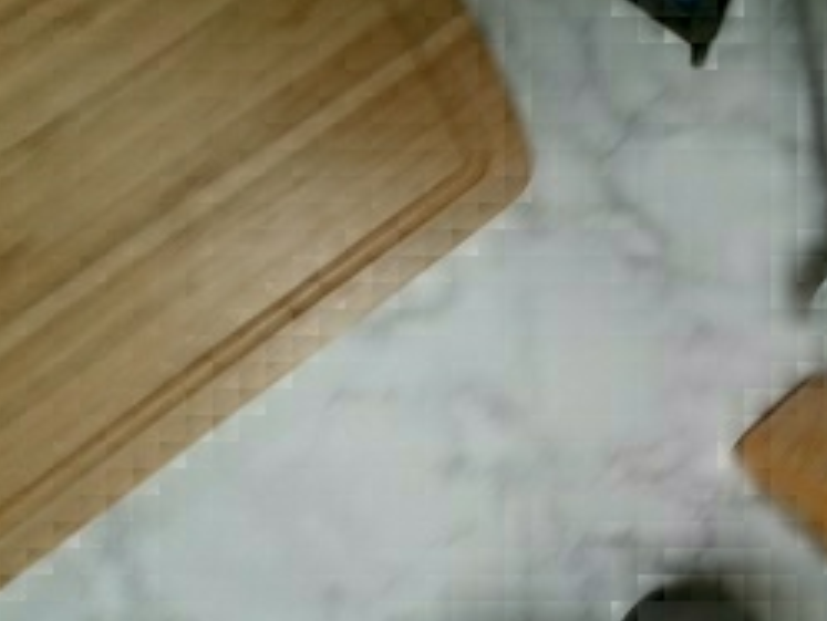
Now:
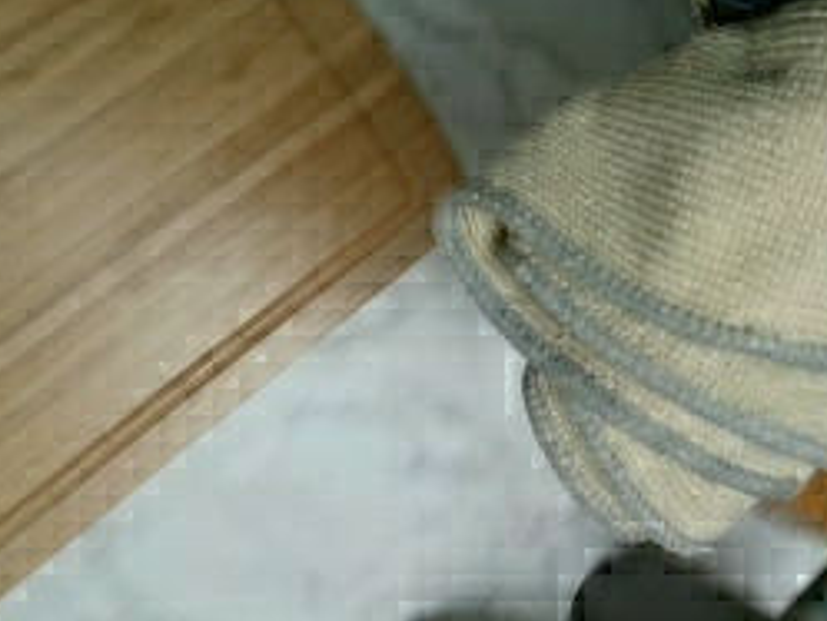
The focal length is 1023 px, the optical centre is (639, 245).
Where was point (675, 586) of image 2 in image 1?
[728, 615]
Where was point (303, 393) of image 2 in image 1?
[351, 369]
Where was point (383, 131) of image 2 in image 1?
[446, 87]
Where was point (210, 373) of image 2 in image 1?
[248, 345]
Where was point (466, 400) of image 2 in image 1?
[522, 386]
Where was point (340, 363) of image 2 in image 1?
[390, 339]
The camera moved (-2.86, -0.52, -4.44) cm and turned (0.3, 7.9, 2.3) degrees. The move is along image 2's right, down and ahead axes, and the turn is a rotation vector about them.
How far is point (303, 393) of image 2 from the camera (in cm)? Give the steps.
Same point in image 1: (351, 369)
Lens distortion: small
With the camera's turn undone = (351, 369) rotated by (-0.3, -7.9, -2.3) degrees = (197, 396)
Parallax in x = 197 - 303 = -106 px
Pixels from centre = 197 - 639 = -442 px
Depth = (focal length * move right - pixels from centre * move ahead) / parallax = (1023 * (-2.86) - (-442) * (-4.44)) / (-106) = (-2925.78 - 1962.48) / (-106) = -4888.26 / (-106) = 46.1 cm
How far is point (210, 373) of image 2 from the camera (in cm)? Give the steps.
Same point in image 1: (248, 345)
Lens distortion: small
With the camera's turn undone = (248, 345) rotated by (-0.3, -7.9, -2.3) degrees = (81, 377)
Parallax in x = 81 - 210 = -129 px
Pixels from centre = 81 - 639 = -558 px
Depth = (focal length * move right - pixels from centre * move ahead) / parallax = (1023 * (-2.86) - (-558) * (-4.44)) / (-129) = (-2925.78 - 2477.52) / (-129) = -5403.3 / (-129) = 41.9 cm
